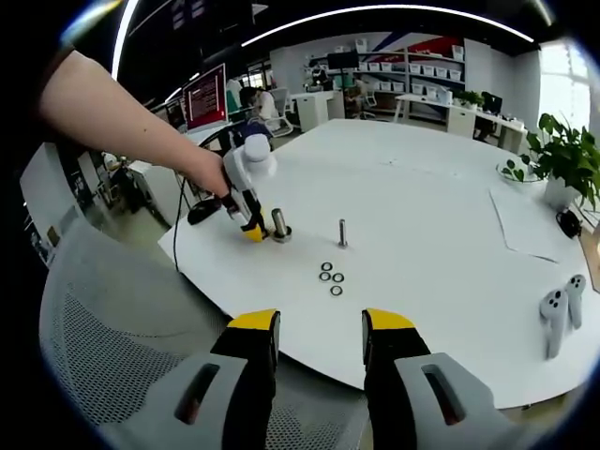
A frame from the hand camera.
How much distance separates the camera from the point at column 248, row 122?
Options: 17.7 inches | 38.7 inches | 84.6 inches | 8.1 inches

84.6 inches

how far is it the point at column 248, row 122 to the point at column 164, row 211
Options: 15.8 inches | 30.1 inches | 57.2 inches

57.2 inches

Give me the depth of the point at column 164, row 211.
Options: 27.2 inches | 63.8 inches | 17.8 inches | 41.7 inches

63.8 inches

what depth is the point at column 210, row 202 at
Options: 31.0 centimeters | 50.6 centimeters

50.6 centimeters

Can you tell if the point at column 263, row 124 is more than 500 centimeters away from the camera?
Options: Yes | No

No

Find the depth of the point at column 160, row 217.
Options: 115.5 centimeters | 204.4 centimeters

204.4 centimeters

